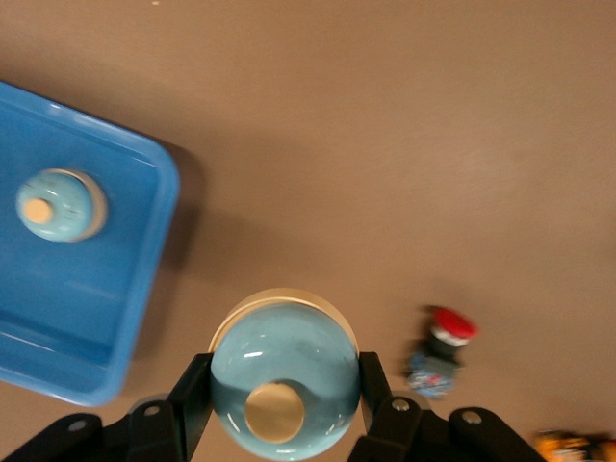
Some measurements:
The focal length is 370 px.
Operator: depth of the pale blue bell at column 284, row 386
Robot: 4.7 inches
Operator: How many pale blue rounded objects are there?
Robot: Two of them
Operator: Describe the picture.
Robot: A black gripper holds a shiny rounded object above a brown surface, with a tray holding a similar object on the left and small items on the right.
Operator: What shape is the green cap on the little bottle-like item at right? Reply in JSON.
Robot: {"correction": "the cap is red, not green", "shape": "round"}
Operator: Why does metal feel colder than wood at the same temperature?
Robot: Metal conducts heat away from your skin faster than wood does.
